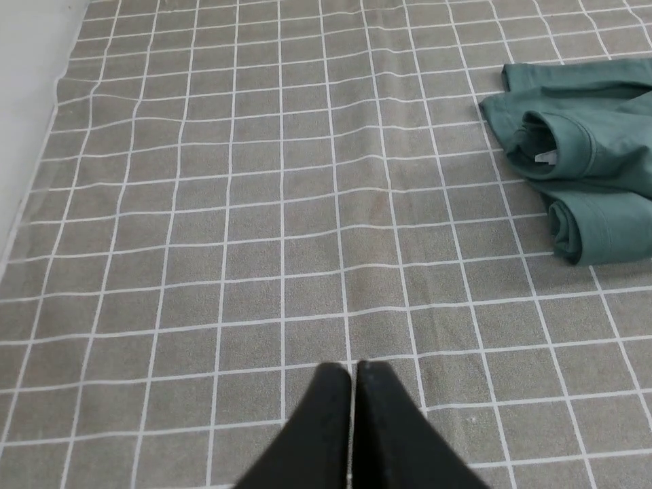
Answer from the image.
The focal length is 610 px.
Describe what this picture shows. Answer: A crumpled dark green cloth lies at the right side of a gray surface covering with a white grid pattern, with the dark tips of a gripper at the bottom.
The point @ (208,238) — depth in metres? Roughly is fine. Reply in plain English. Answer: The camera is 0.50 m from the point @ (208,238).
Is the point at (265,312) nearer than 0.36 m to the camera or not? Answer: No.
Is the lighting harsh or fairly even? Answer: Fairly even and soft
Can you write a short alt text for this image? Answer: A robot gripper above a gray-and-white checked cloth with a bunched green fabric item on it.
